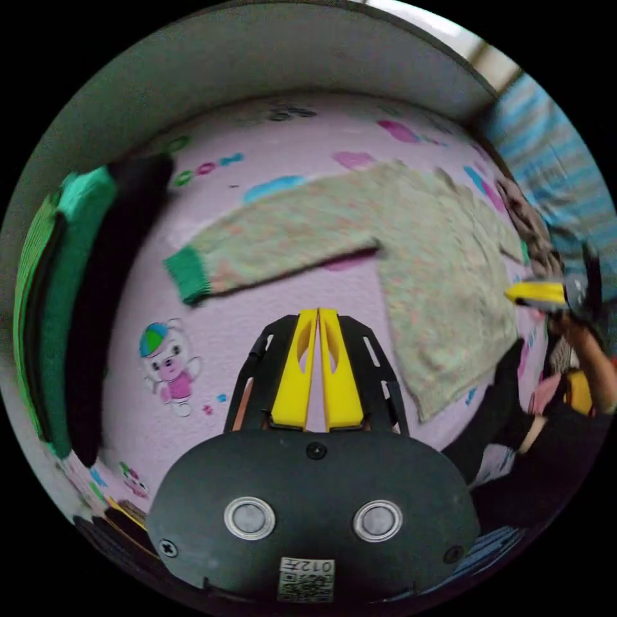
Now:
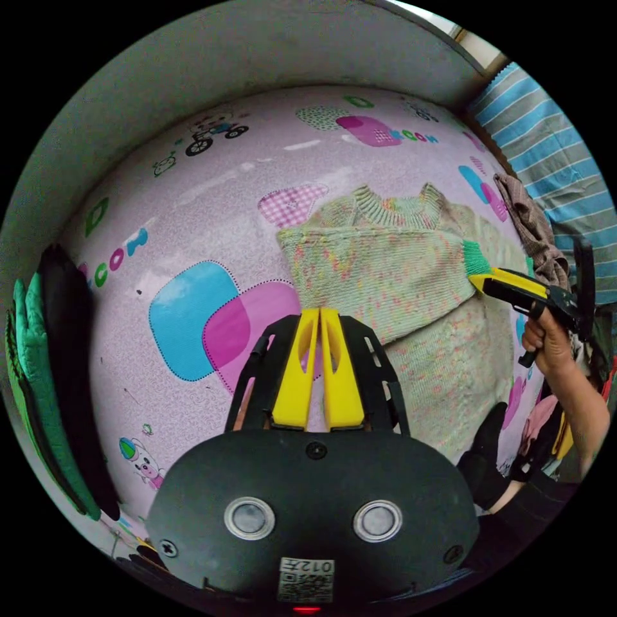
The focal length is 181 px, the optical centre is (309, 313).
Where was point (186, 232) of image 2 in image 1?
[284, 159]
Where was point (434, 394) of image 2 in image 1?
[459, 296]
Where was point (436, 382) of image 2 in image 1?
[459, 287]
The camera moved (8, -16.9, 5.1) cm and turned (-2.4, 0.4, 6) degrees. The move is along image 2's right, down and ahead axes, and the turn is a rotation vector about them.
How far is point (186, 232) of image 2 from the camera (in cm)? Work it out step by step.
In image 1: (284, 159)
Lens distortion: too large to triangulate
Depth by eye ≈ 18.3 cm
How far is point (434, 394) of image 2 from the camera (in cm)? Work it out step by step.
In image 1: (459, 296)
Lens distortion: too large to triangulate
Depth by eye ≈ 18.8 cm
